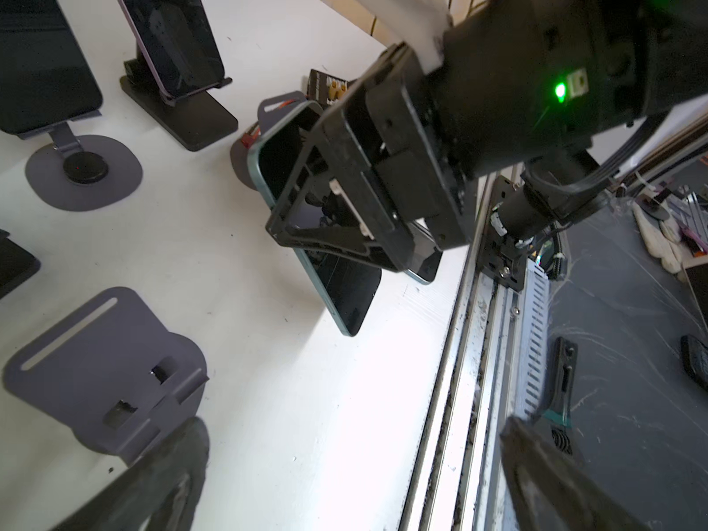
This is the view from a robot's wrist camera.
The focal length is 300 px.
Operator: If a curtain were drawn across the photo starting from the left edge, would the black phone stand at pixel [198, 122] be hidden before the centre is?
[A] no
[B] yes
Robot: [B] yes
Operator: Coming at the purple-edged phone at pixel [169, 25] from the side nearest the gripper: is that from the right or left in the image?
[A] right
[B] left
Robot: [A] right
Operator: Which side of the image is free of the black phone stand at pixel [198, 122], left or right?
[A] left
[B] right
Robot: [B] right
